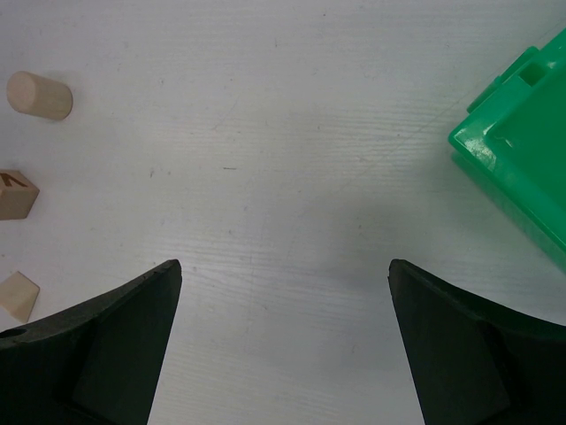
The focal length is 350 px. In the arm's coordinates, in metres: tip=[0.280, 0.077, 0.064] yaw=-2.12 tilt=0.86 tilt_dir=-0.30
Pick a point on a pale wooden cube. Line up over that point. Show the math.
Pale wooden cube: pixel (19, 192)
Where the gripper would land: (321, 240)
Error right in the image ≈ -0.234 m
Error up in the image ≈ 0.033 m
Image right, in the arm's axes = (cos(yaw), sin(yaw)) = (cos(-2.12), sin(-2.12)) = (-0.522, -0.853)
Image up, in the arm's axes = (-sin(yaw), cos(yaw)) = (0.853, -0.522)
Move = error right × image right + error up × image up = -0.234 × (-0.522, -0.853) + 0.033 × (0.853, -0.522) = (0.150, 0.182) m
Target = tip + move = (0.280, 0.077) + (0.150, 0.182) = (0.430, 0.259) m
Distance to move = √(0.150² + 0.182²) = 0.236 m
Lined up before the move (within 0.02 m)? 0.236 ≥ 0.02, so no
